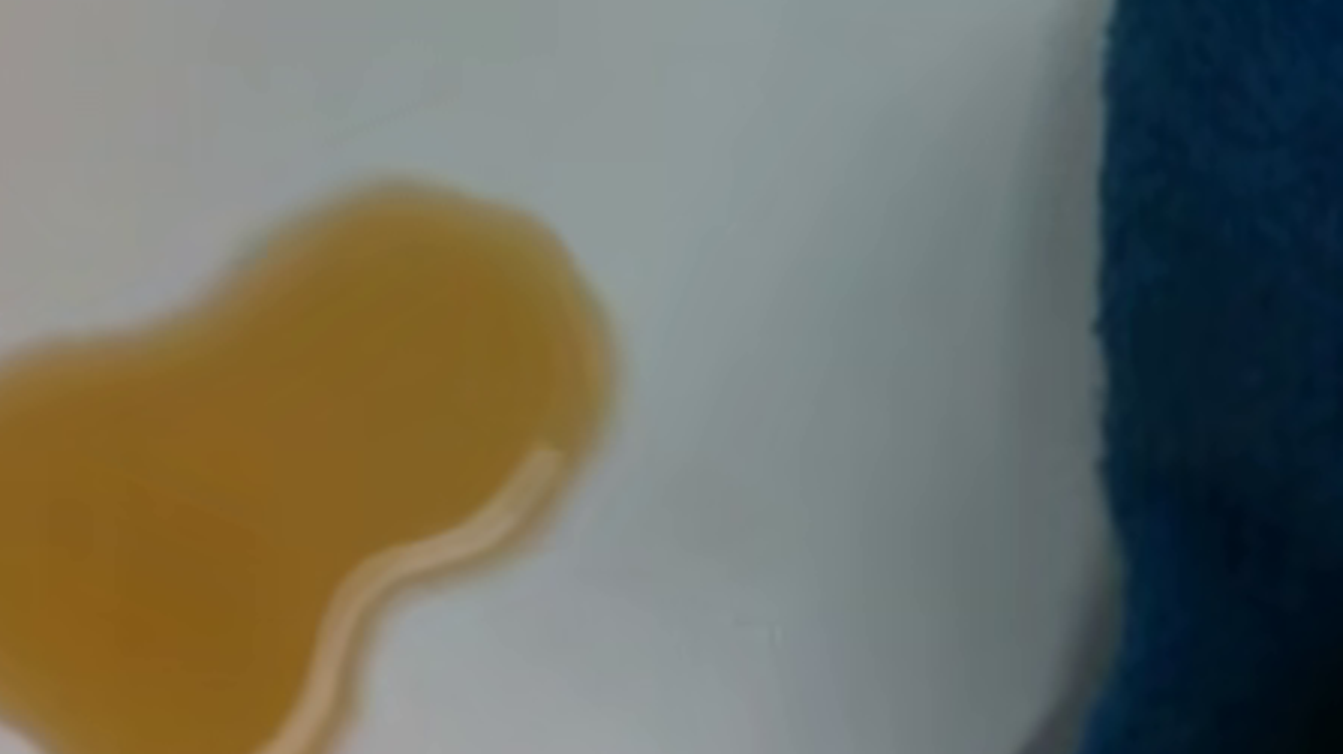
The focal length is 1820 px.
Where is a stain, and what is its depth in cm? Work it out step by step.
Pixel: (154, 527)
Endpoints: (170, 320), (350, 697)
Apparent size = √((350 − 170)² + (697 − 320)²) = 418 px
Physical size ≈ 3.4 cm
Depth = focal length × physical size / apparent size = 1820 × 3.4 / 418 = 14.8 cm
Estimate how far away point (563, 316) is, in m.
0.154
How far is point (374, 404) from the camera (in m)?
0.151
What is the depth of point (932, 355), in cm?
15.5
